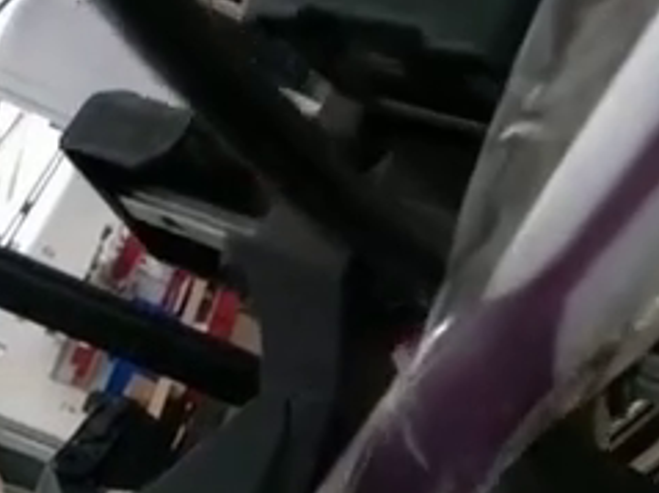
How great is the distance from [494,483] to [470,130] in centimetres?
7.6

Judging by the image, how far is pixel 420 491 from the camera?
0.095m

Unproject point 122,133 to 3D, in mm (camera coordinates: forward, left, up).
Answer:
(193, 45, 24)

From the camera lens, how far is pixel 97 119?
0.196 meters

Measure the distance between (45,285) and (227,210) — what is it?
0.437 meters

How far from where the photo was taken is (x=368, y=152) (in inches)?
6.63

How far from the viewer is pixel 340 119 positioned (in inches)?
6.66

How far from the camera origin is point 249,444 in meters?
0.088

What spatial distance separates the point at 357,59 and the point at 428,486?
0.236 ft

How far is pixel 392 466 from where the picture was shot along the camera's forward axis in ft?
0.310

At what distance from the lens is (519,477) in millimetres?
89

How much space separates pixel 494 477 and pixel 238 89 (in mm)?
46

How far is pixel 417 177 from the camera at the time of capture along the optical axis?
0.535ft

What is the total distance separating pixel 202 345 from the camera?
62.3cm

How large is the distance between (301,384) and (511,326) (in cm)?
8.2

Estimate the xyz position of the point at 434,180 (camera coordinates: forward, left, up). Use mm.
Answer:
(162, -19, 12)

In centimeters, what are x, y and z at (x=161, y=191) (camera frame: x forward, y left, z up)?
(20.5, 3.9, 1.2)
